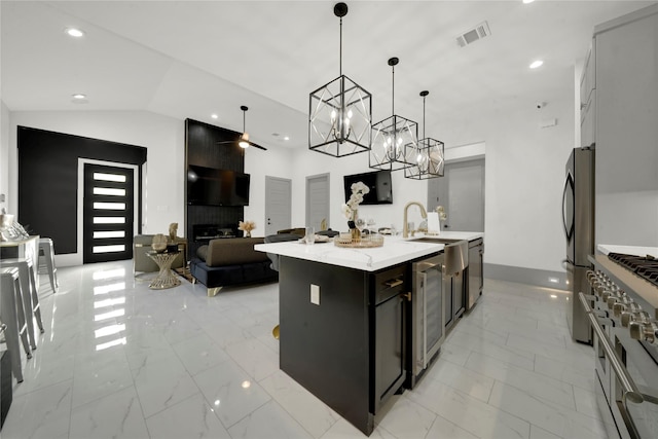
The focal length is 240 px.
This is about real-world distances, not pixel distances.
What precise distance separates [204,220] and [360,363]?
5585mm

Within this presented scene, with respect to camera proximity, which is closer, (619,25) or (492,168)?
(619,25)

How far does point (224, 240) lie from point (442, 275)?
282 cm

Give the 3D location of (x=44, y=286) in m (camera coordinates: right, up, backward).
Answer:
(-4.51, -1.06, -3.80)

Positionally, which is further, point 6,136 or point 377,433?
point 6,136

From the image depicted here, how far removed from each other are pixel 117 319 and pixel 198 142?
4.30 metres

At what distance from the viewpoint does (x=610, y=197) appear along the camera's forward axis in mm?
2059

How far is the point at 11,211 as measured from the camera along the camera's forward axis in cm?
424

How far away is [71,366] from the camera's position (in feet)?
5.77

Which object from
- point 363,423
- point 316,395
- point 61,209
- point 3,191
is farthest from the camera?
point 61,209

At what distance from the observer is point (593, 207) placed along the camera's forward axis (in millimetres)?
2107

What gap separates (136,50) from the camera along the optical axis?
3.09 metres

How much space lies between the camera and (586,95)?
2.45 meters

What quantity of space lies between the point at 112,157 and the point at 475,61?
7.27m

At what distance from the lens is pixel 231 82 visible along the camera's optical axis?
3.73 meters

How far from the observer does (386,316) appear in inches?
51.6

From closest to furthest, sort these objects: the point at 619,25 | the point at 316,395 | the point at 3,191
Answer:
1. the point at 316,395
2. the point at 619,25
3. the point at 3,191

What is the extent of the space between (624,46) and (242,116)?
5.58m

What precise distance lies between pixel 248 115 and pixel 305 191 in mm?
2818

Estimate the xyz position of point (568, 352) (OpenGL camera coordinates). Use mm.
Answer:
(1991, -1104, -1996)

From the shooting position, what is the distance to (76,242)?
5207 mm

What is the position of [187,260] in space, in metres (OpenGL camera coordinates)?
(-3.17, -0.92, -5.38)

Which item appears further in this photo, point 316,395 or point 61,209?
point 61,209
